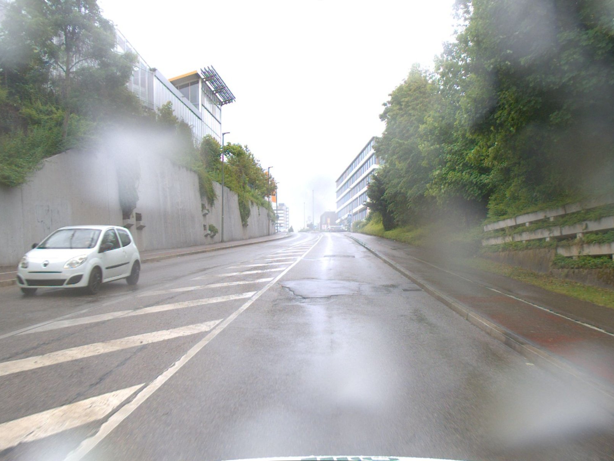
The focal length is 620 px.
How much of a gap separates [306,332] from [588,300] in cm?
555

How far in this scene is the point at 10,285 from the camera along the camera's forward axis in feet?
50.0

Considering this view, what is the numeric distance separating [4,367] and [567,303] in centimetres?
909

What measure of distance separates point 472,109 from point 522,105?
108 inches

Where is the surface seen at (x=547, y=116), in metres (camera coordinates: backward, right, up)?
(-16.17, 6.33, 2.84)

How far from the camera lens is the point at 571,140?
57.2 ft

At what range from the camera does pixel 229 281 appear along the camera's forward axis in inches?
645

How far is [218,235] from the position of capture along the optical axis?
4736 centimetres

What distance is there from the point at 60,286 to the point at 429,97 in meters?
33.5

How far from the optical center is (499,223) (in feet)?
82.0

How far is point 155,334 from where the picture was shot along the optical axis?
866cm

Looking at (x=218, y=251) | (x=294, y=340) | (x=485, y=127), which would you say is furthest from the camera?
(x=218, y=251)

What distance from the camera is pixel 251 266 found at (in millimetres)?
22027

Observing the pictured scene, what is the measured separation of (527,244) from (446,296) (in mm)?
9018

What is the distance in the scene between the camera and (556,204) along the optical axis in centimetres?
1853

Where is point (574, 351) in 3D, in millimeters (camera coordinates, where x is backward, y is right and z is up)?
(-6985, 3037, -1308)

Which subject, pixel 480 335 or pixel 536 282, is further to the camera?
pixel 536 282

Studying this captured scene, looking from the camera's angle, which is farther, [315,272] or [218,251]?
[218,251]

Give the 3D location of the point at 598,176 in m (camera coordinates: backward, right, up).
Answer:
(-17.72, 8.42, 1.48)

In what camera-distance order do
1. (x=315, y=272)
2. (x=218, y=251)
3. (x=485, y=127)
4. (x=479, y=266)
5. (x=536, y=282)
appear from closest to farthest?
(x=536, y=282)
(x=485, y=127)
(x=315, y=272)
(x=479, y=266)
(x=218, y=251)

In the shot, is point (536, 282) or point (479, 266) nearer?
point (536, 282)

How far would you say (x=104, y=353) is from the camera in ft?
24.1

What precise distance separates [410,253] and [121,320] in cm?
2105
